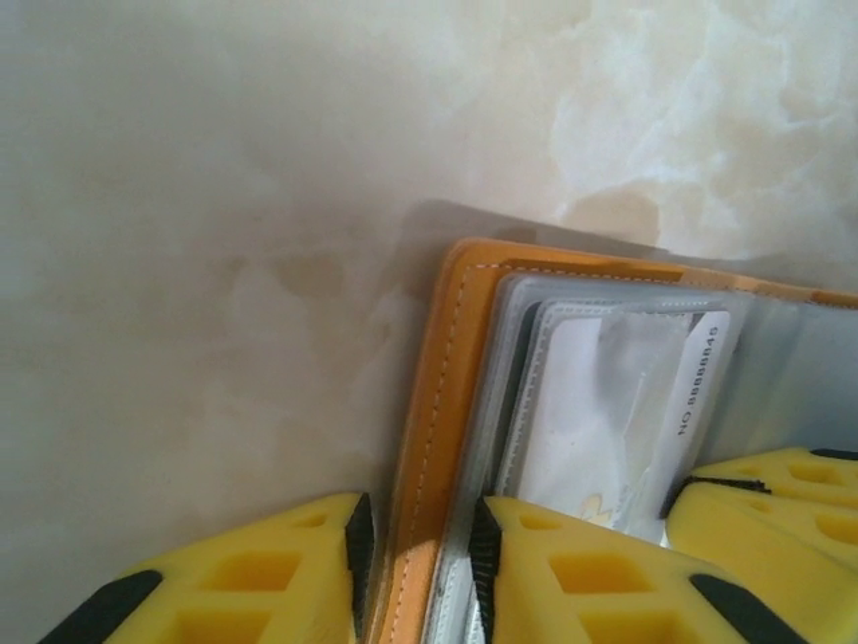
three-part gripper move to the open holder @ 429,403	right: 1 millimeter; up: 23 millimeters; forward: 2 millimeters
